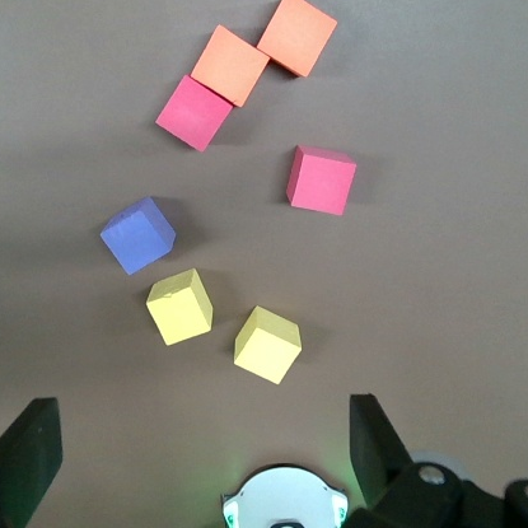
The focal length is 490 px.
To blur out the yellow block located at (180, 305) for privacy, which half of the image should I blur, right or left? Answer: left
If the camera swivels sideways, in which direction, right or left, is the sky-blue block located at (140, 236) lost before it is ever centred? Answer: right
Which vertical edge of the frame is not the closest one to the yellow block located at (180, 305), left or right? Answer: right
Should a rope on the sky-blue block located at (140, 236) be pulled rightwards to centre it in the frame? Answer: yes
